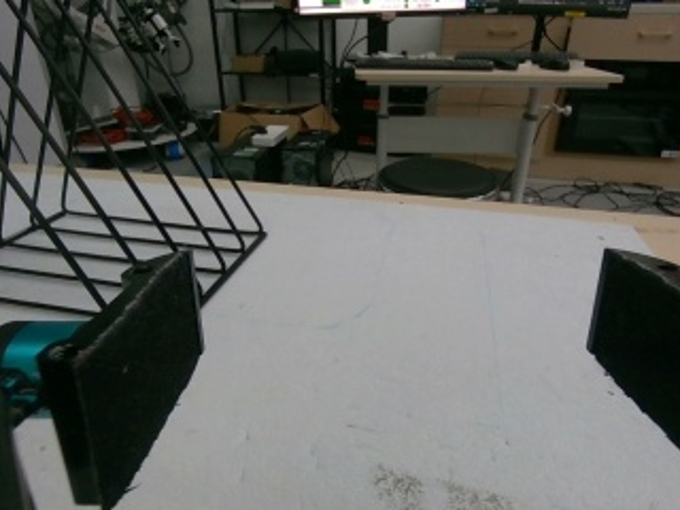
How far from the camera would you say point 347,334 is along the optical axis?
0.256 meters

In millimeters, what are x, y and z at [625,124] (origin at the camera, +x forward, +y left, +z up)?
(2313, -1454, 665)

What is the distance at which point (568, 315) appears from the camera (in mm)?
270

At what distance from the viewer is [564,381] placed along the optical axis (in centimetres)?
22.1

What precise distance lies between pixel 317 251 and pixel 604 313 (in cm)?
25.7

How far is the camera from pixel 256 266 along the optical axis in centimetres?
32.4

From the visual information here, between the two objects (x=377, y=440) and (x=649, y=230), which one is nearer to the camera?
(x=377, y=440)

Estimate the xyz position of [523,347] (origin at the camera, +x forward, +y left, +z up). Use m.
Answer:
(0.245, -0.098, -0.049)

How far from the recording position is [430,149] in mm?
1889

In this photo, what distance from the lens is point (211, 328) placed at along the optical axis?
0.261 m

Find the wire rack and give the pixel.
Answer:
(56, 213)

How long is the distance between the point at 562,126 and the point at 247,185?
2.318m

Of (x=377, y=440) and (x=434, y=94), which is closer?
(x=377, y=440)

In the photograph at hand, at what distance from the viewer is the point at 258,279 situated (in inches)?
12.16

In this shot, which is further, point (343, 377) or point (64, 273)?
point (64, 273)

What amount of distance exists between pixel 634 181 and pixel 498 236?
8.131 feet

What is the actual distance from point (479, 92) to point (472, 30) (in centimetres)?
29.5

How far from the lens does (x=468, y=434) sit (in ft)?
0.636
